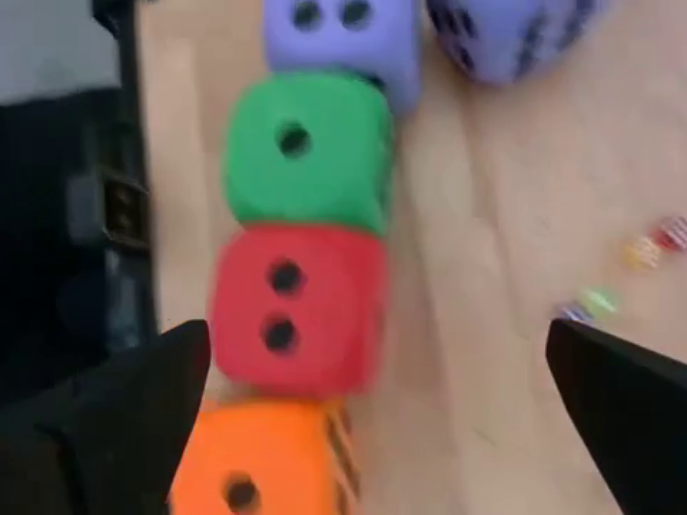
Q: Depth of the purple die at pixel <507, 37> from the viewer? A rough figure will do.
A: 22 centimetres
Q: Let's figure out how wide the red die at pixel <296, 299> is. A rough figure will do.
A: 8 centimetres
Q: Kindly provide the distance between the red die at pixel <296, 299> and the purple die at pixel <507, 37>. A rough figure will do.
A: 16 centimetres
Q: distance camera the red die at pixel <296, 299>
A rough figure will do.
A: 20 centimetres
